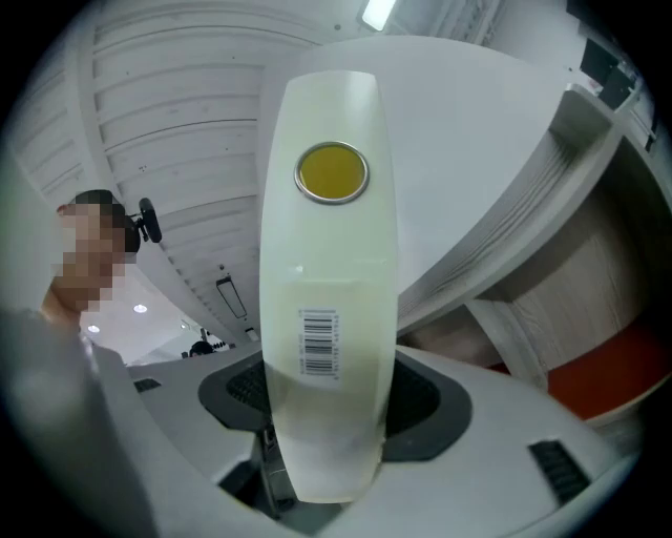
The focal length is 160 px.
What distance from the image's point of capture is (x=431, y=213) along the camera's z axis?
248 mm

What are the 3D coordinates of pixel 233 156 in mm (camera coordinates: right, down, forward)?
(-904, -1005, 1063)

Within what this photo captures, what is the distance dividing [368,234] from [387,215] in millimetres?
16

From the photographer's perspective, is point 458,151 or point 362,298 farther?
point 458,151

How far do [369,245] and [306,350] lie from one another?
6.5cm

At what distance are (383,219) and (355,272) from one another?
33 millimetres

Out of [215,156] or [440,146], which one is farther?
[215,156]

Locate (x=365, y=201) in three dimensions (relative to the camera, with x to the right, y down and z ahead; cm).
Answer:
(1.6, -3.8, 8.2)

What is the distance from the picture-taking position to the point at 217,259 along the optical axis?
6.251ft

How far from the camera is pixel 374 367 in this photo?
7.9 cm

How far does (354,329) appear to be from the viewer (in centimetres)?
7.9

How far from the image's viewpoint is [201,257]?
5.617 feet

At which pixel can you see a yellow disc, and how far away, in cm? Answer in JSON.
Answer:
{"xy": [332, 172], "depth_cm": 8.2}

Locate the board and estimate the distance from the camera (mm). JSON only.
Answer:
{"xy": [331, 263], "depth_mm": 82}

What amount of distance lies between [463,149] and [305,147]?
0.835 feet

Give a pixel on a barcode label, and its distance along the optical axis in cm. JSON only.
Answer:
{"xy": [320, 342], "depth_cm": 7.9}

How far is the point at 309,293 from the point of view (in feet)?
0.265

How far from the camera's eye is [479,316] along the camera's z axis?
0.130m

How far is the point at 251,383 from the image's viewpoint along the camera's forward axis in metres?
0.071

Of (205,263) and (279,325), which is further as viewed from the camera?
(205,263)
